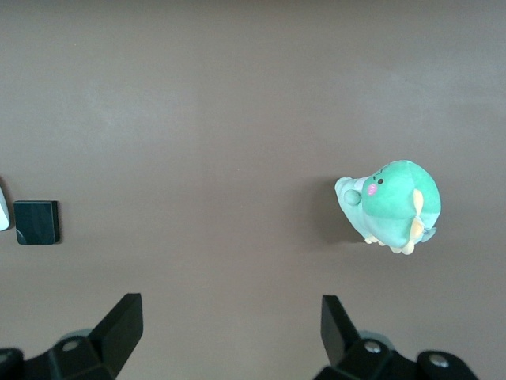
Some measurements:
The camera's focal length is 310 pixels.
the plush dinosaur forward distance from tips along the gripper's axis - 250 millimeters
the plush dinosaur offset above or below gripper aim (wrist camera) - Up: 13 millimeters
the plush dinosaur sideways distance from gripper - Right: 197 millimeters
